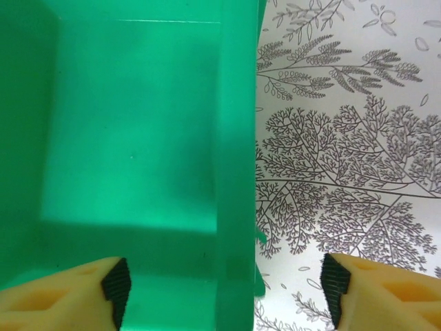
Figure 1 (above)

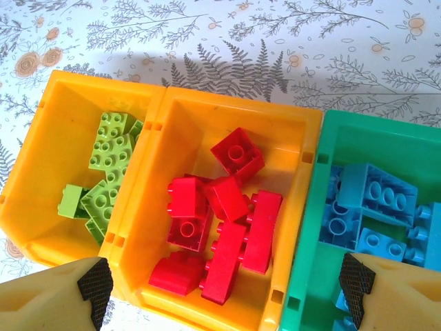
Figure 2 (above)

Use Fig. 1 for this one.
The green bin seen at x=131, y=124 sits 97 millimeters from the gripper's fingertips.
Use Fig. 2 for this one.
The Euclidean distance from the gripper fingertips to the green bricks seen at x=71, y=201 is 224 millimeters.
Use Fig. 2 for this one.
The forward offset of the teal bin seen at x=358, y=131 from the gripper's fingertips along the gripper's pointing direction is 97 millimeters.
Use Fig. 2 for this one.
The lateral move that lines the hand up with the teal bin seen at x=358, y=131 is 88 millimeters to the right.
